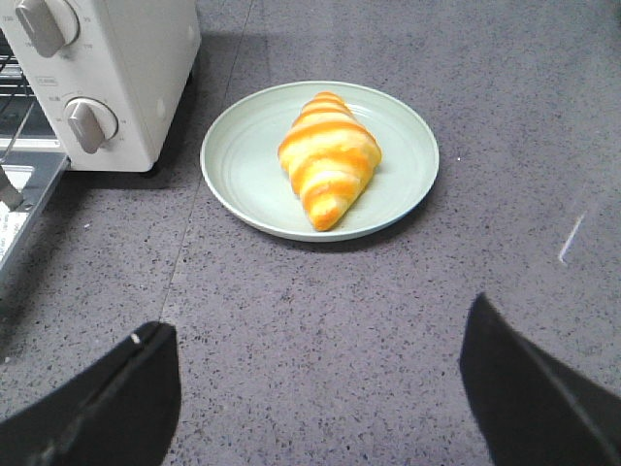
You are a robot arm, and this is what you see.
Question: How wide is the bread, so I know how far to open the claw? (in millimetres) Reply in plain English.
Answer: Probably around 74 mm.

Question: Estimate how far from the lens the bread is. (in millimetres) Reply in plain English.
Answer: The bread sits about 366 mm away.

